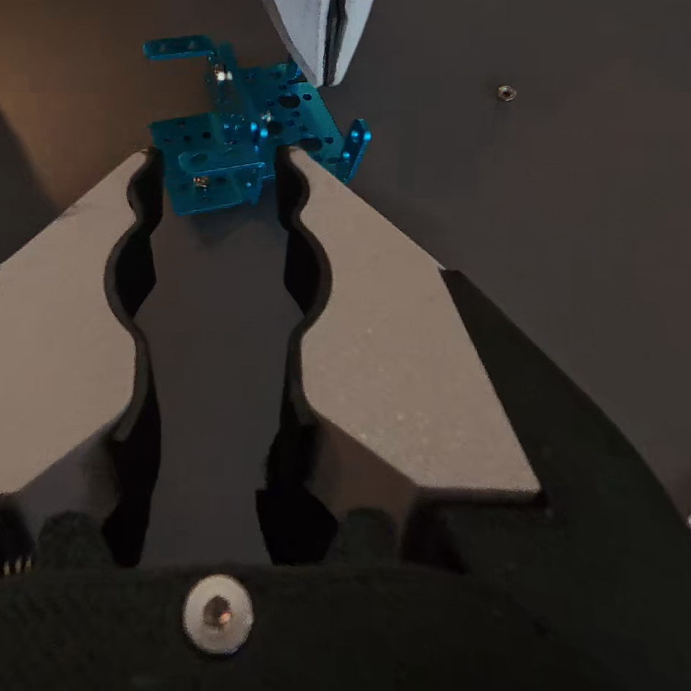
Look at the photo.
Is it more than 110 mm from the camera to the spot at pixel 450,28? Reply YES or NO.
YES

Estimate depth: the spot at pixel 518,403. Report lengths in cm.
The camera is separated from the spot at pixel 518,403 by 8.2 cm.

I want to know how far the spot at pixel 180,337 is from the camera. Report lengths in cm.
From the viewpoint of this photo, the spot at pixel 180,337 is 18.6 cm away.

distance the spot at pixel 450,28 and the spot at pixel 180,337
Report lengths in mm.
A string stretched from the spot at pixel 450,28 to the spot at pixel 180,337 would measure 151 mm.

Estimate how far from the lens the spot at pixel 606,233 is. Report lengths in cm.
The spot at pixel 606,233 lies at roughly 19.6 cm from the camera.

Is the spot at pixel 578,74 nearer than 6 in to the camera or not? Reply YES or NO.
NO

